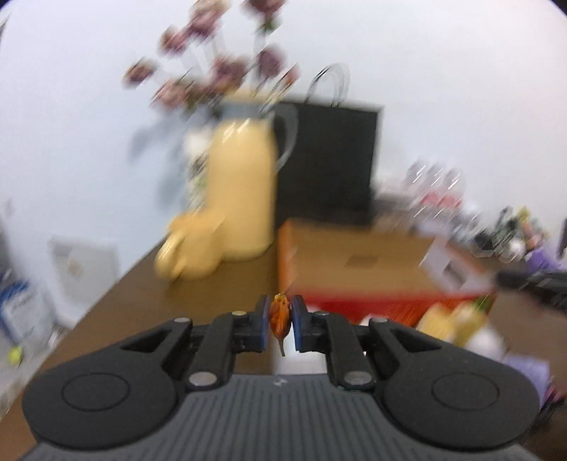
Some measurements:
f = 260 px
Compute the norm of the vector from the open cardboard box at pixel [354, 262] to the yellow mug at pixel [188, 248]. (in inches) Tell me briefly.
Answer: roughly 12.7 inches
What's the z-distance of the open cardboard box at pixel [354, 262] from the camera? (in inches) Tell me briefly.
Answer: Looks like 20.6 inches.
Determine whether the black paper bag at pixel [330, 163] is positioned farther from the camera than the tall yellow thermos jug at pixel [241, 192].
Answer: yes
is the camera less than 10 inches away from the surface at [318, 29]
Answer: no
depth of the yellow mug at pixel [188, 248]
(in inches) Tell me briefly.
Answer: Around 16.4 inches.
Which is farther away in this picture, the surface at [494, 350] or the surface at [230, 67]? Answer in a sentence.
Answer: The surface at [230, 67] is the farther one.
